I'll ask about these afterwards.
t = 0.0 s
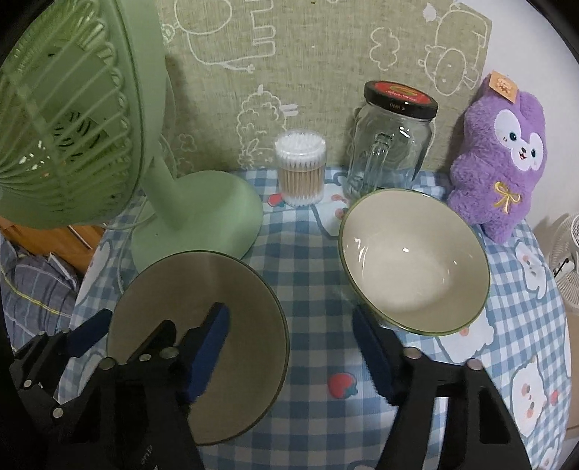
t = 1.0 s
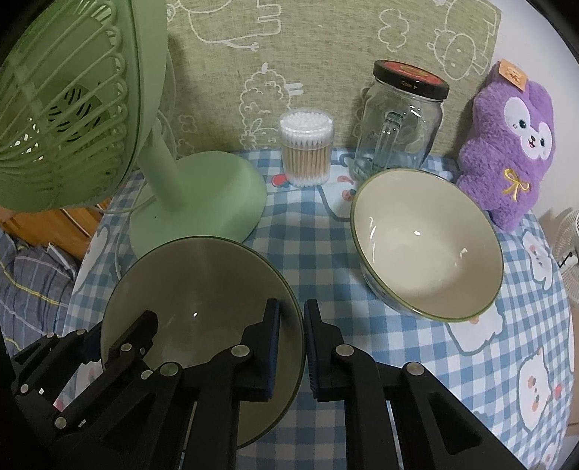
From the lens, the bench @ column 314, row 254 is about 8.1 in away.
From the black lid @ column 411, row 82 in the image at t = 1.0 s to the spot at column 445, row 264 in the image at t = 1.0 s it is 6.0 in.
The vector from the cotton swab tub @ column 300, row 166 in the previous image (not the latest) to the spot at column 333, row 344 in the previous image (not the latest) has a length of 6.6 in.
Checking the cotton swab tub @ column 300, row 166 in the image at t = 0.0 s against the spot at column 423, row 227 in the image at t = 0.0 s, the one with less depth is the spot at column 423, row 227 in the image at t = 0.0 s.
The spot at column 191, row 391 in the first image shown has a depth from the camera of 2.4 in.
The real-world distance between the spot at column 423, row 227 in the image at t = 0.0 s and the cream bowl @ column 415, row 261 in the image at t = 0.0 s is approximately 1.2 in.
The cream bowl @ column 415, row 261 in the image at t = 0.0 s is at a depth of 7.2 in.
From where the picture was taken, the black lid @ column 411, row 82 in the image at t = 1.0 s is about 5.2 in away.
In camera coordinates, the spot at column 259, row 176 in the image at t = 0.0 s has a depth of 11.9 in.
